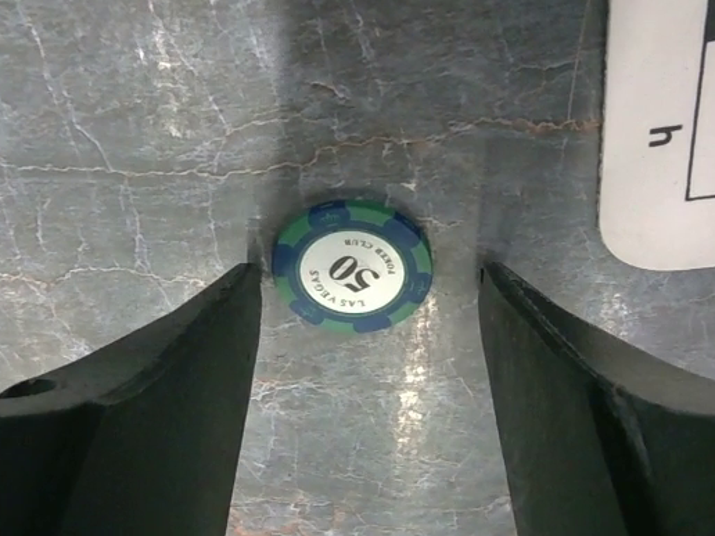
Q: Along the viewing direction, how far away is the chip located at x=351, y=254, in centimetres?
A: Around 14.6 cm.
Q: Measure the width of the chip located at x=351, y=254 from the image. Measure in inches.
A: The chip located at x=351, y=254: about 1.5 in.
